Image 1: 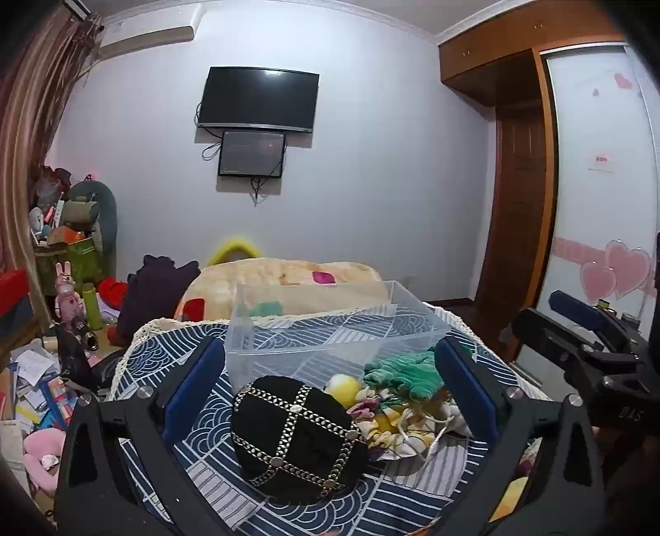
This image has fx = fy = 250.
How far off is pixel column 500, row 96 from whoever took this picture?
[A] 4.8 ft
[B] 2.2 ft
[A] 4.8 ft
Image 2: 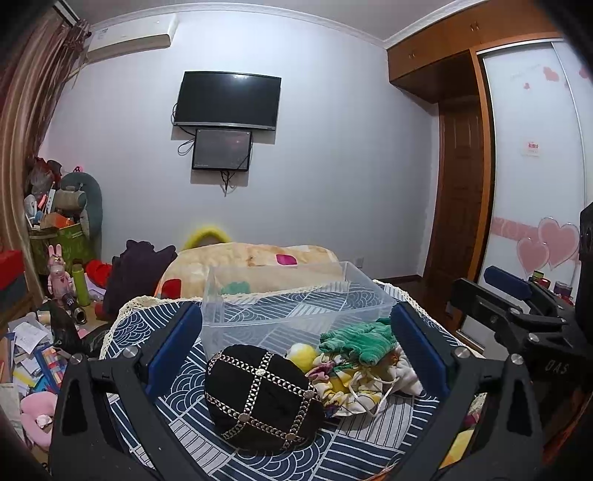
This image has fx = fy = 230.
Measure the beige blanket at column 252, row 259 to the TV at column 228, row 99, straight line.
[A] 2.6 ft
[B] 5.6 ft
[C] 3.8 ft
[C] 3.8 ft
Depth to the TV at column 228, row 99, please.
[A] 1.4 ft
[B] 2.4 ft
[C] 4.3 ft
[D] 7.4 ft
[C] 4.3 ft
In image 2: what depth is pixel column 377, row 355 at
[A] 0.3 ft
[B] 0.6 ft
[B] 0.6 ft
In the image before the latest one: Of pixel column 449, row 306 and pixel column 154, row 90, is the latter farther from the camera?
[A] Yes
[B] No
[B] No
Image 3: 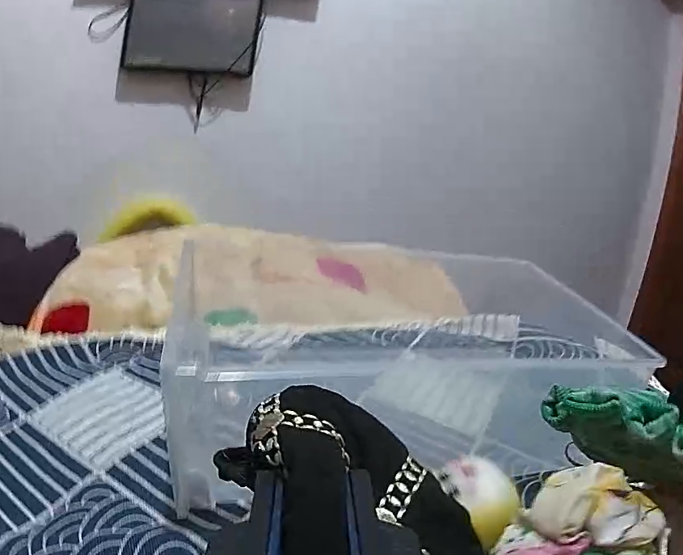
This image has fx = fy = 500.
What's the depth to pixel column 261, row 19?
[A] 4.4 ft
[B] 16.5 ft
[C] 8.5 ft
[A] 4.4 ft
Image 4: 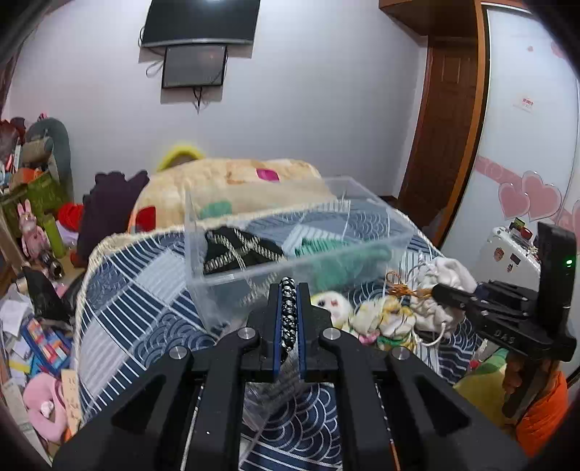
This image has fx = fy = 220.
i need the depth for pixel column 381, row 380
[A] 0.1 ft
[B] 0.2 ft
[B] 0.2 ft
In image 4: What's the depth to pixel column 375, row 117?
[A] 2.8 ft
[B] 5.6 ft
[B] 5.6 ft
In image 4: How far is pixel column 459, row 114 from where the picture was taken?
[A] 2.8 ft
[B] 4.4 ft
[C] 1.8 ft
[B] 4.4 ft
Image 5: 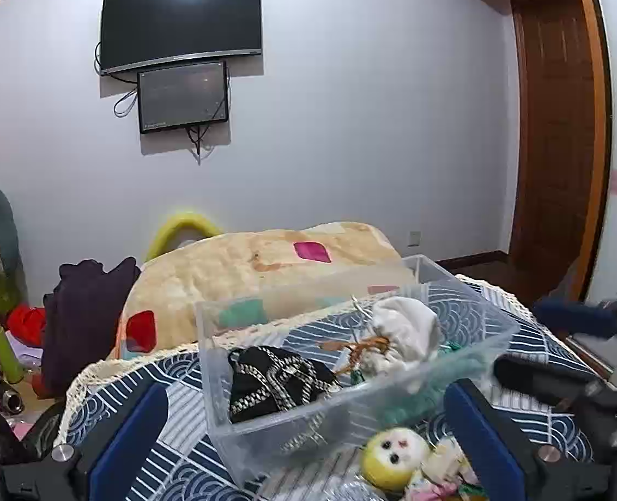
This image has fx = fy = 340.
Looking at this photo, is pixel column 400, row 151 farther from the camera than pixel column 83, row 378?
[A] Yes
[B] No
[A] Yes
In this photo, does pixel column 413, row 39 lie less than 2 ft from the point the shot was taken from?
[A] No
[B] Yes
[A] No
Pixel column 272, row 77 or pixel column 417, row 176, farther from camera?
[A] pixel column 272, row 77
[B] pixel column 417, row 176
[B] pixel column 417, row 176
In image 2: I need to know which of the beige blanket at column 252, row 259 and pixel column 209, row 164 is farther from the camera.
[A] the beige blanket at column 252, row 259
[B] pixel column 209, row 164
[B] pixel column 209, row 164
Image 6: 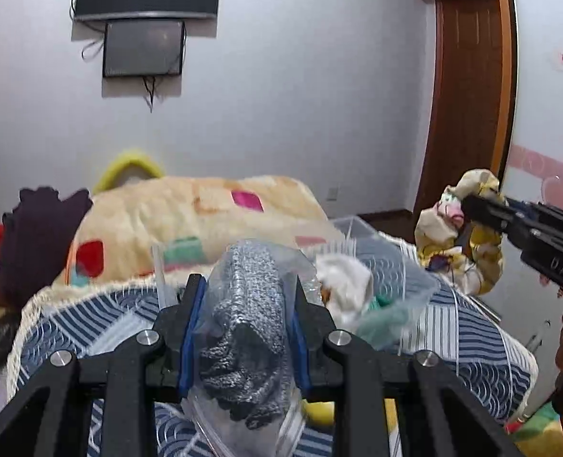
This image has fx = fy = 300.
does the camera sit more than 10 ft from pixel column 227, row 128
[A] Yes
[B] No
[B] No
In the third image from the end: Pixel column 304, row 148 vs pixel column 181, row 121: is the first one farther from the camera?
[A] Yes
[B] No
[A] Yes
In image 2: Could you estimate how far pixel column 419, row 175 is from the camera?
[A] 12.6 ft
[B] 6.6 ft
[B] 6.6 ft
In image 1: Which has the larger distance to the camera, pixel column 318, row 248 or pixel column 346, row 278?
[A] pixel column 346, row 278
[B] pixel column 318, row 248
[B] pixel column 318, row 248
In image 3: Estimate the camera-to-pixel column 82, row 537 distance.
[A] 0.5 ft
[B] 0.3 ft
[A] 0.5 ft
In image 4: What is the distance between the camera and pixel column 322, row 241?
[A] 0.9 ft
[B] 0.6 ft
[A] 0.9 ft
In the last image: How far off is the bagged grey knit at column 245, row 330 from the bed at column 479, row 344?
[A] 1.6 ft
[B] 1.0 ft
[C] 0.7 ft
[B] 1.0 ft
